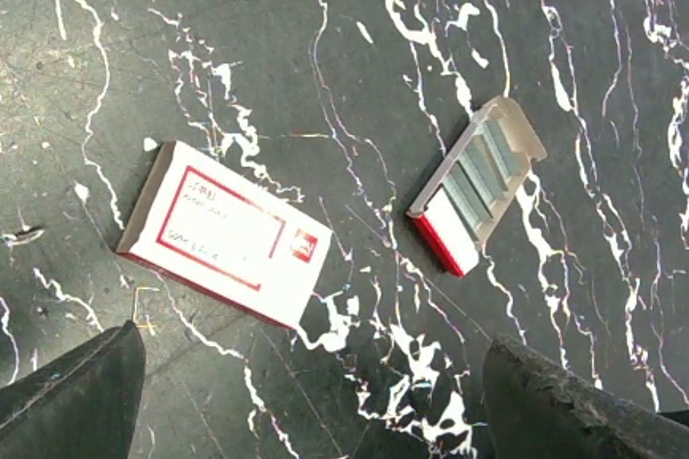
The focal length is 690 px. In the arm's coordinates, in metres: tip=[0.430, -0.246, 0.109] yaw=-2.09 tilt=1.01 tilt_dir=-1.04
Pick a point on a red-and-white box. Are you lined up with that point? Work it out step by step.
Red-and-white box: at (210, 229)
Where the gripper would land if it went straight down: (136, 304)
Error right in the picture ~ 0.020 m
Error up in the picture ~ 0.024 m
Picture right, in the arm's axes = (cos(yaw), sin(yaw)) = (cos(-2.09), sin(-2.09)) = (-0.496, -0.868)
Picture up, in the arm's axes = (-sin(yaw), cos(yaw)) = (0.868, -0.496)
Move = error right * picture right + error up * picture up = 0.020 * (-0.496, -0.868) + 0.024 * (0.868, -0.496) = (0.011, -0.029) m
New position = tip + move = (0.430, -0.246) + (0.011, -0.029) = (0.441, -0.275) m
Length of the move = sqrt(0.011**2 + (-0.029)**2) = 0.031 m
Lined up (within 0.02 m)? 0.031 >= 0.02, so no
